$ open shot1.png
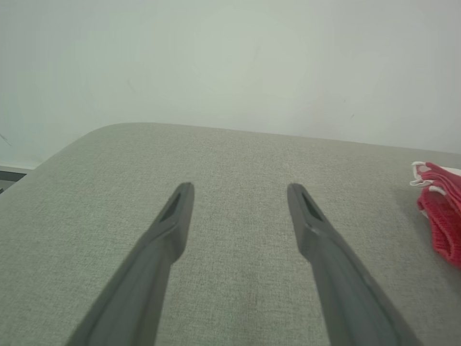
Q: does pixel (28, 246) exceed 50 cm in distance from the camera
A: No
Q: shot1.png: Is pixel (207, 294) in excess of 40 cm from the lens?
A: No
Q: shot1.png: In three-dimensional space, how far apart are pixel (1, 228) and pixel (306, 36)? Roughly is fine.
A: 61 cm
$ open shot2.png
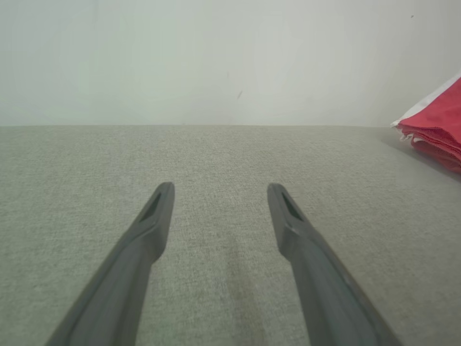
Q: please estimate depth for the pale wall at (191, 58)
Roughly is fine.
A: 43 cm
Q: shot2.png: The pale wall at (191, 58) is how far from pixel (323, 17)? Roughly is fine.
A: 28 cm
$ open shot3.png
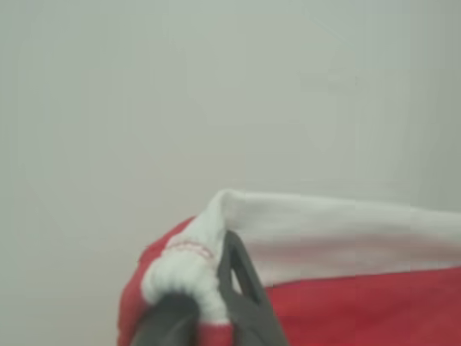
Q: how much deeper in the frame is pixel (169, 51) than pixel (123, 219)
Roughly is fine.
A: 8 cm
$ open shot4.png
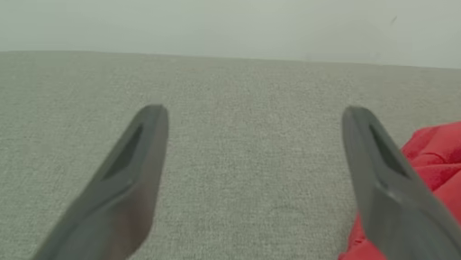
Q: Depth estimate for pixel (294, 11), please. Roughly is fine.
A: 62 cm
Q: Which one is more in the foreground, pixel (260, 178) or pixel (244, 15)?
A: Pixel (260, 178)
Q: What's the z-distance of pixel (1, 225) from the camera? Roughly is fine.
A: 26 cm
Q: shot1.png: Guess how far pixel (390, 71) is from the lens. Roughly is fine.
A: 53 cm
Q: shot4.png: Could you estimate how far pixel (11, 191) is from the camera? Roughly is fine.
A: 28 cm
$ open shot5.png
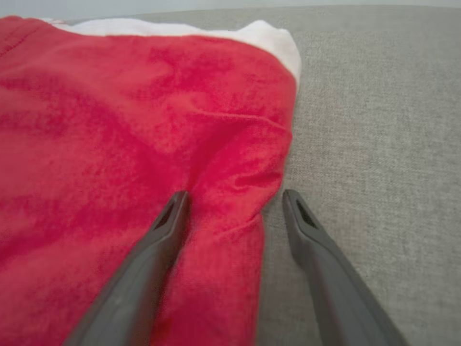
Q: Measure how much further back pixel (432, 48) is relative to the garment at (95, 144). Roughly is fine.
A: 6 cm
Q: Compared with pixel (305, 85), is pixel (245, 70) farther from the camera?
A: No
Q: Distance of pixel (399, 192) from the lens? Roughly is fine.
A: 9 cm
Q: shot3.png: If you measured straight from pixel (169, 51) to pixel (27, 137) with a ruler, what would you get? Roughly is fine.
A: 16 cm
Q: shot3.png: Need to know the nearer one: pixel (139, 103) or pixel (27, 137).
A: Pixel (27, 137)
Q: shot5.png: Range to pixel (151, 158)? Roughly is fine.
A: 10 cm
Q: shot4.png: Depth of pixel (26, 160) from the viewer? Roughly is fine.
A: 31 cm
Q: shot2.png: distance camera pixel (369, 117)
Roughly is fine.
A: 65 cm
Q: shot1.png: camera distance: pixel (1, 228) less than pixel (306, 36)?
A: Yes
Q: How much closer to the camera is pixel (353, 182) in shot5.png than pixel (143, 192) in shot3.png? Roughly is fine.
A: 24 cm
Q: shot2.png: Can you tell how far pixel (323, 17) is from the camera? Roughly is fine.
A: 47 cm
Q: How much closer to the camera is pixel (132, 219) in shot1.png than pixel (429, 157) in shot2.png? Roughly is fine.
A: 7 cm
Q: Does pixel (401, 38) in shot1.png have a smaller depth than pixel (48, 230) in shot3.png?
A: No
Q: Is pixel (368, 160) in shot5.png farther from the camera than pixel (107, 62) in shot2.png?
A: No
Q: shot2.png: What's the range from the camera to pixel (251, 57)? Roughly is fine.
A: 46 cm
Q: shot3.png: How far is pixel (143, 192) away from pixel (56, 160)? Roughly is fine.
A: 8 cm
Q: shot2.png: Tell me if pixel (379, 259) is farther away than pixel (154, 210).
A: Yes
